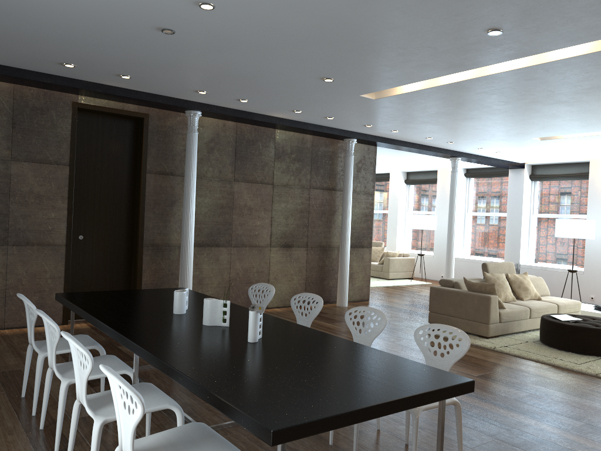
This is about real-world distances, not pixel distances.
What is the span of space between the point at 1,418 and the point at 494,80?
5257mm

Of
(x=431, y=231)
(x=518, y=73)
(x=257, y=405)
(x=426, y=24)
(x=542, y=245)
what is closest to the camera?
(x=257, y=405)

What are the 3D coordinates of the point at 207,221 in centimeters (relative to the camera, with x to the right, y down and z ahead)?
(-138, -6, 770)

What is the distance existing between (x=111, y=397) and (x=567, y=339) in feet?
18.0

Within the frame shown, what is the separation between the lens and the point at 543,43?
13.8ft

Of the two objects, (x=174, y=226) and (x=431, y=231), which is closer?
(x=174, y=226)

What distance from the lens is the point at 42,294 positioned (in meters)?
6.39

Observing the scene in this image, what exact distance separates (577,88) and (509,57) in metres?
1.41

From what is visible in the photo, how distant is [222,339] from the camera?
3.13 metres

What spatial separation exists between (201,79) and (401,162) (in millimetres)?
8016

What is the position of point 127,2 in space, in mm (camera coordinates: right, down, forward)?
(-1264, -1627, 3792)

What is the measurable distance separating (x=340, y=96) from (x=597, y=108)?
313 cm

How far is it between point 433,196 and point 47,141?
35.0 feet

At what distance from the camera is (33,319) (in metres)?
3.71

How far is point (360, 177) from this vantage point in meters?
9.51

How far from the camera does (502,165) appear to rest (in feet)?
38.6

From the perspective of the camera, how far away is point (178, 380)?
2463mm

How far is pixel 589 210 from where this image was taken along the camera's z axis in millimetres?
10863

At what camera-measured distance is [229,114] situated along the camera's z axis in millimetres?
7366

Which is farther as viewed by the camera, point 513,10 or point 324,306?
point 324,306

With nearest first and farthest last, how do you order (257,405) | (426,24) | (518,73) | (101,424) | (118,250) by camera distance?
(257,405)
(101,424)
(426,24)
(518,73)
(118,250)

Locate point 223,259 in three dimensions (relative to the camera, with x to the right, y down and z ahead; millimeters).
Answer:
(-1160, 520, 7886)
